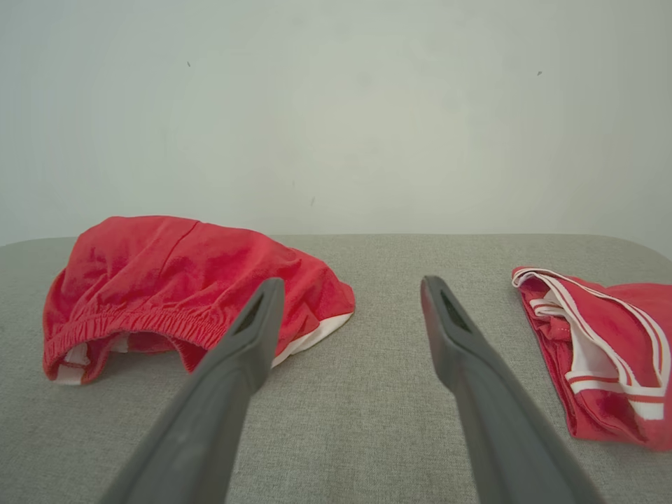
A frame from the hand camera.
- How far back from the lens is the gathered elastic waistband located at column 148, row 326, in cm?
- 22.6 centimetres
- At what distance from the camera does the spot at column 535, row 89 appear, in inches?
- 20.8 inches
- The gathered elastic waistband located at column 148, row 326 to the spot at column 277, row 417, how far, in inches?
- 4.0 inches
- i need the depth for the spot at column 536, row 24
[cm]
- 49.6 centimetres
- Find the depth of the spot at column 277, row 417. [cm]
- 22.1 centimetres
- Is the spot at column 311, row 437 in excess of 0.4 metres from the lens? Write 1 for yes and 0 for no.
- 0
